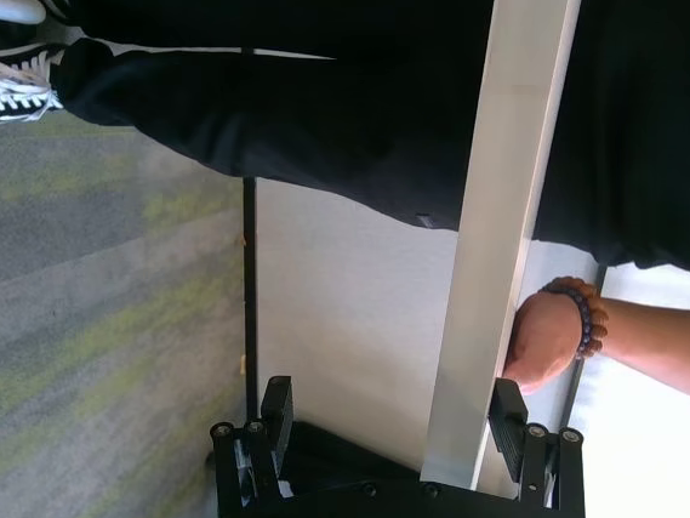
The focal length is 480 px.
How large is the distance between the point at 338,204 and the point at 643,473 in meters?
1.119

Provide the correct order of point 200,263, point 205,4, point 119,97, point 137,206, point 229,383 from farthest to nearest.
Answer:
point 229,383 → point 200,263 → point 137,206 → point 119,97 → point 205,4

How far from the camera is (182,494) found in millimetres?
1364

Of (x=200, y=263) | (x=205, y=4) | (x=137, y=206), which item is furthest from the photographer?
(x=200, y=263)

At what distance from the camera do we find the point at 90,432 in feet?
3.309

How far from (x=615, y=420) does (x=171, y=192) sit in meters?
1.286

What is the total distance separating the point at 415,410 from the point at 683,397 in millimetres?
700

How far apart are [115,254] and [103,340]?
7.19 inches

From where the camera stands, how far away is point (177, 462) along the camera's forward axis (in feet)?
4.331

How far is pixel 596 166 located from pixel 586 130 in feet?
0.114

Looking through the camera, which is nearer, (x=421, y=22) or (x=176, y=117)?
(x=421, y=22)

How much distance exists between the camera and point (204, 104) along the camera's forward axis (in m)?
0.624

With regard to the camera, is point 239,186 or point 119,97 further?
point 239,186

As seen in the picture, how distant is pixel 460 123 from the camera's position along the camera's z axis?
474mm

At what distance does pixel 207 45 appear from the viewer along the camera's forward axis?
0.672 m

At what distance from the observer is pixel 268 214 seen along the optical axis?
1410mm

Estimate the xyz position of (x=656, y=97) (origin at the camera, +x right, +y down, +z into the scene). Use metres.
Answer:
(0.251, -0.130, 0.376)

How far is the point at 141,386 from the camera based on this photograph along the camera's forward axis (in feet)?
3.724

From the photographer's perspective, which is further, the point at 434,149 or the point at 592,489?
the point at 592,489

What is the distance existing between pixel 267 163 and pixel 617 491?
1368mm

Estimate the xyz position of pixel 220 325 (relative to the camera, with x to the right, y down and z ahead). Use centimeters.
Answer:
(-36.4, 19.5, 140.3)

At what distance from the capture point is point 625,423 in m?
1.254

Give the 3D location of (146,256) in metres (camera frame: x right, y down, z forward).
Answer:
(-0.446, -0.005, 1.083)
